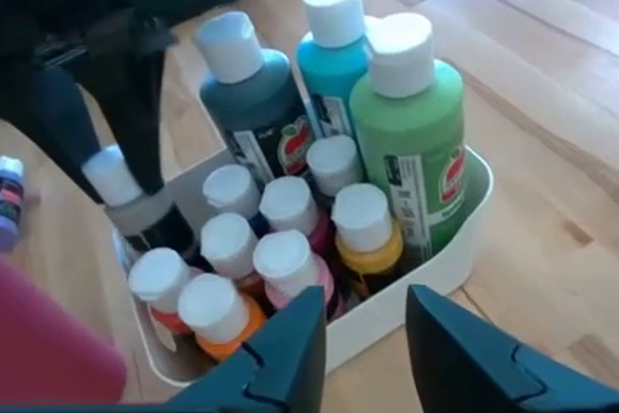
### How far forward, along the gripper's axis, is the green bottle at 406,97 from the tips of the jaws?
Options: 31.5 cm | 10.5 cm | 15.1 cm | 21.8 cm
10.5 cm

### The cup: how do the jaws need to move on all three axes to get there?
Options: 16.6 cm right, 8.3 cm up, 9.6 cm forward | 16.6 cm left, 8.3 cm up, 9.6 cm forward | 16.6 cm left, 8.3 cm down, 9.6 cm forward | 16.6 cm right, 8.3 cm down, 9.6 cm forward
16.6 cm left, 8.3 cm down, 9.6 cm forward

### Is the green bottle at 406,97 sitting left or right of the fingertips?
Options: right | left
right

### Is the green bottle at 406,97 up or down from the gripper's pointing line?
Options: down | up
up

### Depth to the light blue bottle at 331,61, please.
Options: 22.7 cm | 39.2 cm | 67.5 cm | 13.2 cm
22.7 cm

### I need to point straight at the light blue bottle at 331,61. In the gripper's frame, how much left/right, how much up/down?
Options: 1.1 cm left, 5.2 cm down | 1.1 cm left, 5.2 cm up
1.1 cm left, 5.2 cm up

